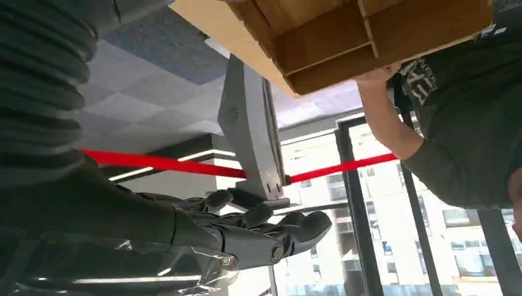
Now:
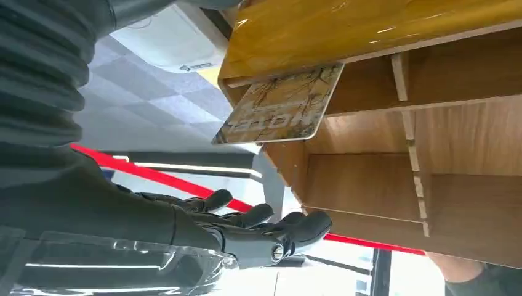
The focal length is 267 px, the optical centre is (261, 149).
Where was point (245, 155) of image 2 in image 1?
[203, 138]
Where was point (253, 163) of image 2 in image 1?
[213, 143]
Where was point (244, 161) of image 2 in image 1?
[204, 144]
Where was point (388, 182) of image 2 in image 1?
[340, 28]
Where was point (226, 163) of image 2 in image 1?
[187, 151]
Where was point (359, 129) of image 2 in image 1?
out of view
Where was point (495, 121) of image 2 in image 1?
out of view
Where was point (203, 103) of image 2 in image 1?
[145, 94]
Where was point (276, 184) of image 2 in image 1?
[244, 142]
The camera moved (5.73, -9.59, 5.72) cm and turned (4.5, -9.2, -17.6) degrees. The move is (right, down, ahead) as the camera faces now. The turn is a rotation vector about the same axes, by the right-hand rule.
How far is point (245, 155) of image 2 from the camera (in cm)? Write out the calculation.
Match in image 1: (203, 138)
Lens distortion: small
Corrected for the turn = (203, 138) rotated by (-4.5, 9.2, 17.6) degrees = (249, 149)
Disparity in y = 149 - 155 = -6 px, too small to triangulate
Estimated depth ≈ 358.5 cm
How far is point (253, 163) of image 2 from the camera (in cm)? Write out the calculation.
Match in image 1: (213, 143)
Lens distortion: small
Corrected for the turn = (213, 143) rotated by (-4.5, 9.2, 17.6) degrees = (257, 156)
Disparity in y = 156 - 163 = -7 px, too small to triangulate
Estimated depth ≈ 348.2 cm
